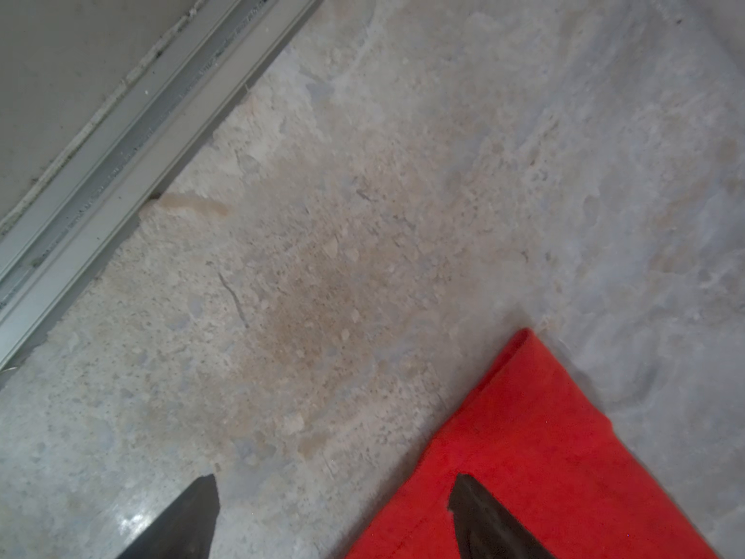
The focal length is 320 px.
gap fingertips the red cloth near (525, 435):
8 centimeters
